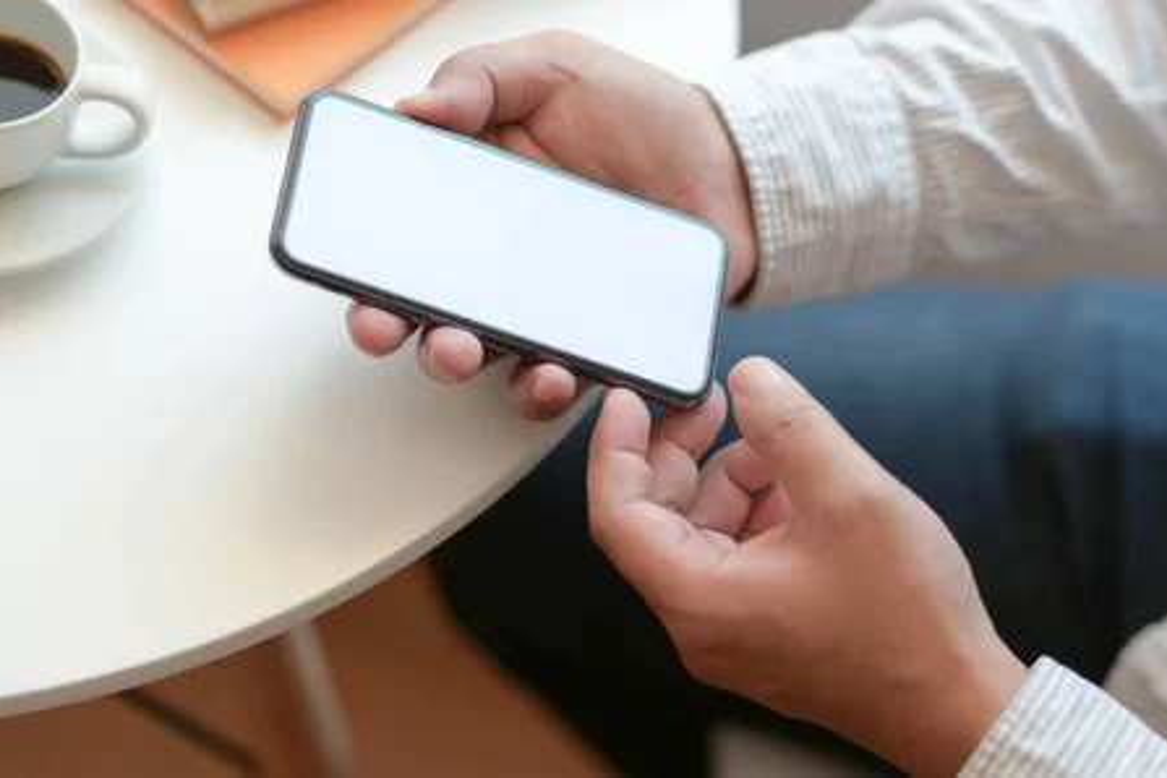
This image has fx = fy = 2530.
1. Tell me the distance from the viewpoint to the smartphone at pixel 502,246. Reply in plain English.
The image puts the smartphone at pixel 502,246 at a depth of 0.786 meters.
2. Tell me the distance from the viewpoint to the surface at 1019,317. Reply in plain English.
The image puts the surface at 1019,317 at a depth of 0.986 meters.
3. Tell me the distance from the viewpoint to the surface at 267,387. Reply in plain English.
The image puts the surface at 267,387 at a depth of 0.785 meters.
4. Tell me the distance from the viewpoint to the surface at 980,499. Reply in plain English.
The image puts the surface at 980,499 at a depth of 0.931 meters.
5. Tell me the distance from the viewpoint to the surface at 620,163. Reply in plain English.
The image puts the surface at 620,163 at a depth of 0.847 meters.
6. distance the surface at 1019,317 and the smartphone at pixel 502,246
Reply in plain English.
Between the surface at 1019,317 and the smartphone at pixel 502,246, the distance is 0.273 meters.
